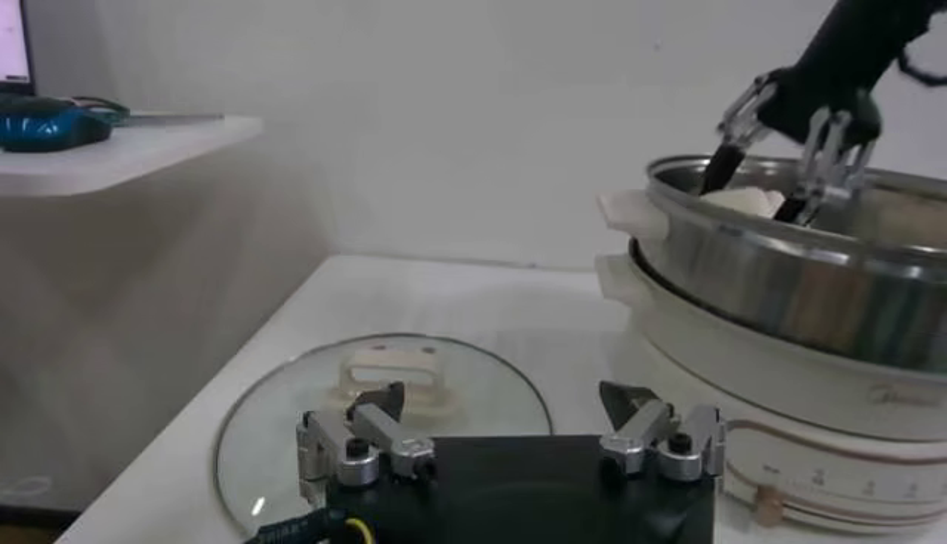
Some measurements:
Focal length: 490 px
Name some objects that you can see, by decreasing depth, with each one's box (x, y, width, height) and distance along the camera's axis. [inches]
1. glass pot lid: [213, 334, 340, 201], 18.7 in
2. blue computer mouse: [0, 95, 112, 57], 14.9 in
3. white electric cooker: [596, 256, 351, 278], 12.6 in
4. metal steamer pot: [620, 157, 327, 216], 10.6 in

